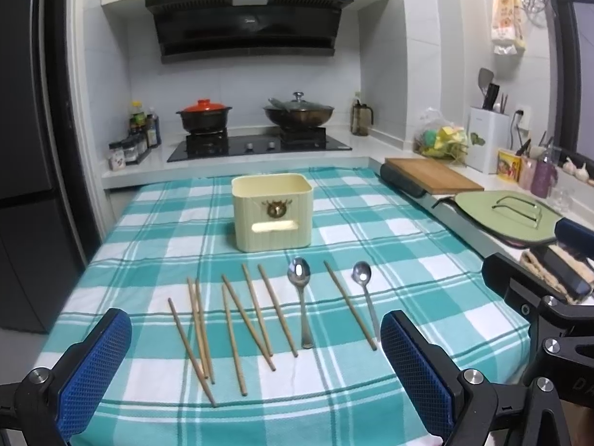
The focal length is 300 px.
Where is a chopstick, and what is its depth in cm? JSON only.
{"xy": [330, 270], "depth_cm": 54.4}
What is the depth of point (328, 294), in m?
0.486
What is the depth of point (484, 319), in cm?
36.9
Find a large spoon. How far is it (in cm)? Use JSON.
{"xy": [298, 272], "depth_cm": 51.8}
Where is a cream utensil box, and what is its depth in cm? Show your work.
Position in the image: (274, 207)
Edges: (234, 215), (312, 208)
Size in the image = sqrt((312 - 234)**2 + (215 - 208)**2) = 78 px
Real size ~ 15.4 cm
Depth = focal length * real size / size in the image = 300 * 15.4 / 78 = 59.2 cm
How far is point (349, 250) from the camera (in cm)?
60.0
